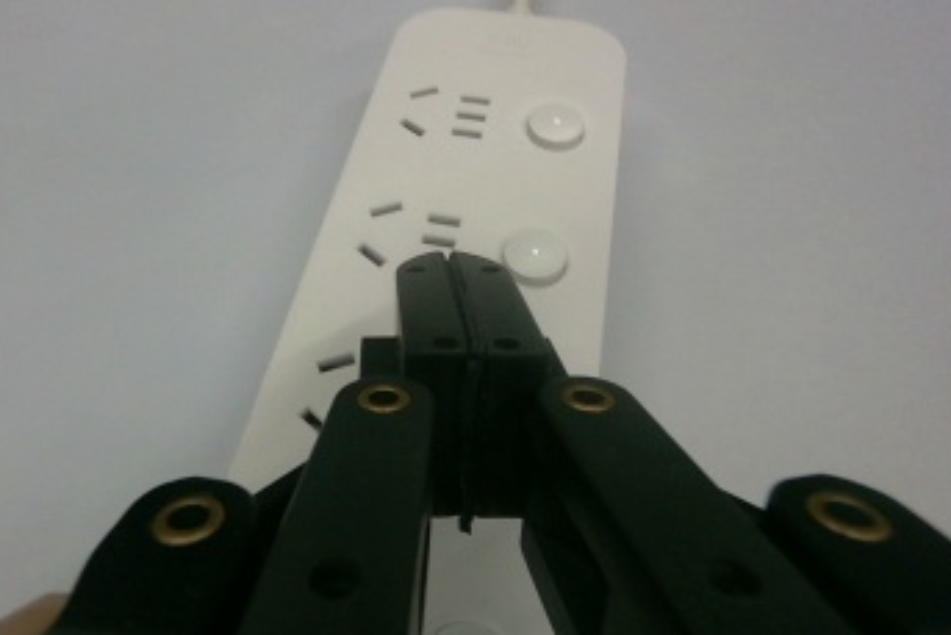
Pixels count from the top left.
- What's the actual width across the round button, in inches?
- The real width of the round button is roughly 0.6 inches.
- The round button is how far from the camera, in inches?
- The estimated depth of the round button from the camera is 5.4 inches.
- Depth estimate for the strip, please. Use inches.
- Relative to the camera, the strip sits at a depth of 6.2 inches.
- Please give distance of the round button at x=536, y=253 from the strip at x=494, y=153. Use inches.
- The vector from the round button to the strip has a length of 1.4 inches.
